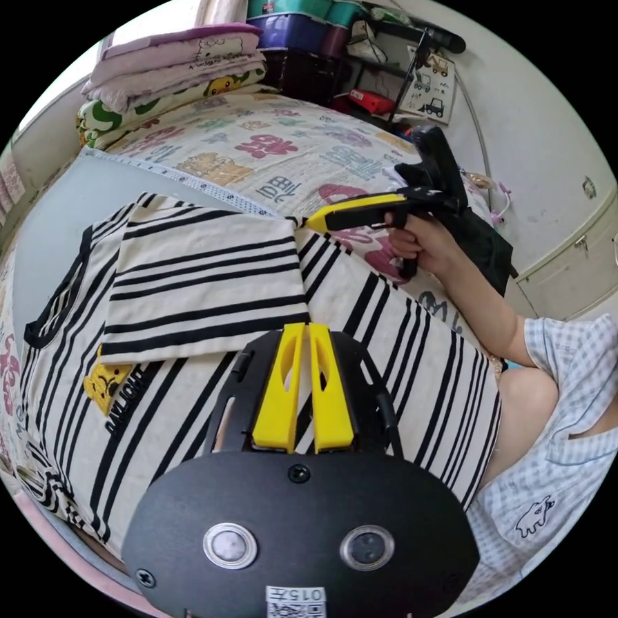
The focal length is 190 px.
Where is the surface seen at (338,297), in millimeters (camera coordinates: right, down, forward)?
(33, -12, 217)

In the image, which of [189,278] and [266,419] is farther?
[189,278]

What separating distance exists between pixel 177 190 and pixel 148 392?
0.311 meters

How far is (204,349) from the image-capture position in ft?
0.545

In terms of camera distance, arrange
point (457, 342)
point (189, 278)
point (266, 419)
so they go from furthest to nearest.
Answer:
point (457, 342)
point (189, 278)
point (266, 419)

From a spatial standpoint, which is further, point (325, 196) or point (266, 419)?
point (325, 196)

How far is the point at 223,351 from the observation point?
0.170m

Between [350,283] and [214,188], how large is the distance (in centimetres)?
27.6

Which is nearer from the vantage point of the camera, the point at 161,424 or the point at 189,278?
the point at 161,424

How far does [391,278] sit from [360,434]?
10.24 inches

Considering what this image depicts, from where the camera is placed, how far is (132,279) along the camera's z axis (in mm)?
172

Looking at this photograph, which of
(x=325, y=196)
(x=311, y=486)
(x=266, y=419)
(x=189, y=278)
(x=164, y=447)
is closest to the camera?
(x=311, y=486)

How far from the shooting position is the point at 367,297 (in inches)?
8.85

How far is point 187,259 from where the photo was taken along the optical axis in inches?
7.75

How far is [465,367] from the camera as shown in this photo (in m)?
0.222

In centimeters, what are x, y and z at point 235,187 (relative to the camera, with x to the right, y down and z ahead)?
(-12.7, -21.5, 29.1)

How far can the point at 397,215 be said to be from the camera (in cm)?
20.7

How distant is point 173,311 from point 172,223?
0.131 metres

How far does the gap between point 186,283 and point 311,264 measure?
143 mm

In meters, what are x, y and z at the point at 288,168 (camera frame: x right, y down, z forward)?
(-0.039, -0.291, 0.342)

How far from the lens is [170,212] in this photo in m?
0.216

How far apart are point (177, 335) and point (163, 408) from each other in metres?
0.073

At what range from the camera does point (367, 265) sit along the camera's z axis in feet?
0.836
